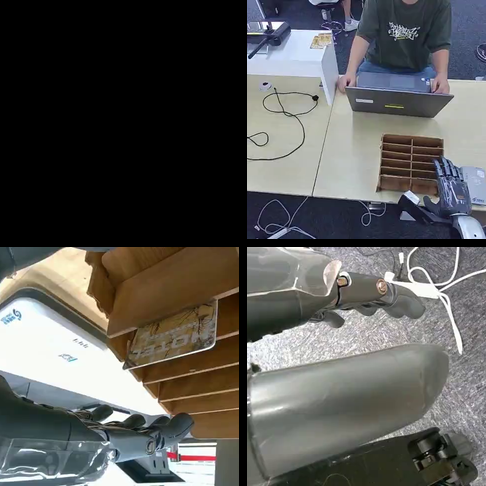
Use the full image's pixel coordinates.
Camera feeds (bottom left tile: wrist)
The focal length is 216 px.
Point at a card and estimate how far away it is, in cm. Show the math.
Location: (176, 336)
Edges: (126, 354), (216, 323)
Size in the image = sqrt((216 - 126)**2 + (354 - 323)**2) = 95 px
Actual size ~ 5.4 cm
Distance = focal length * actual size / size in the image = 216 * 5.4 / 95 = 12.3 cm
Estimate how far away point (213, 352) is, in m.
0.159
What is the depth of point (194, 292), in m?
0.124
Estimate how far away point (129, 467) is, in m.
1.460
